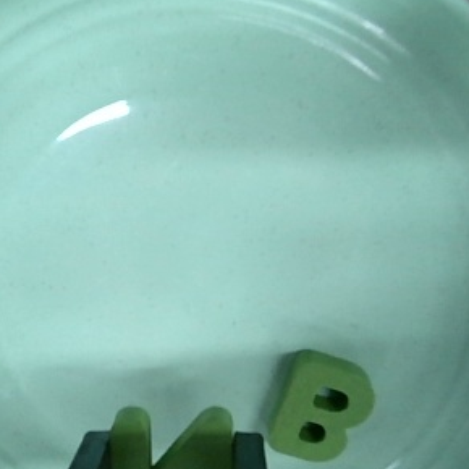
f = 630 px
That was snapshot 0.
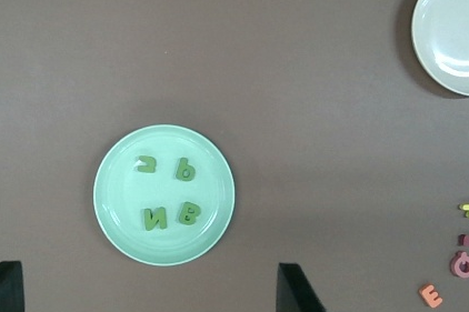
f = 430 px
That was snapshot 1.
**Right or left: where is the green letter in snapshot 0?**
right

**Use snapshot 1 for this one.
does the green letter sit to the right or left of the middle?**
left

